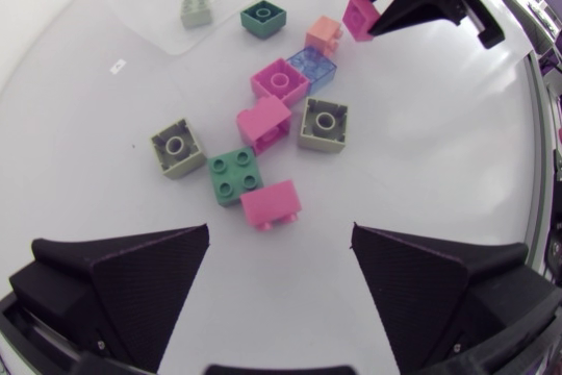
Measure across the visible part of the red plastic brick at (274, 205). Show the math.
True size ≈ 3.2 cm
Edges: (244, 215), (298, 198)
Size in pixels = √((298 − 244)² + (215 − 198)²) = 57 px
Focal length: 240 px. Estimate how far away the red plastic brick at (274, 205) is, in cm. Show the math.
Depth = focal length × true size ÷ size in pixels = 240 × 3.2 ÷ 57 = 13.5 cm
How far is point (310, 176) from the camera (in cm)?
16.9
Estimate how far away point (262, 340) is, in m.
0.137
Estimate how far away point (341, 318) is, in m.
0.142
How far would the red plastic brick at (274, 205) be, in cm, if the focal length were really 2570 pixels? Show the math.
Depth = focal length × true size ÷ size in pixels = 2570 × 3.2 ÷ 57 = 144.3 cm
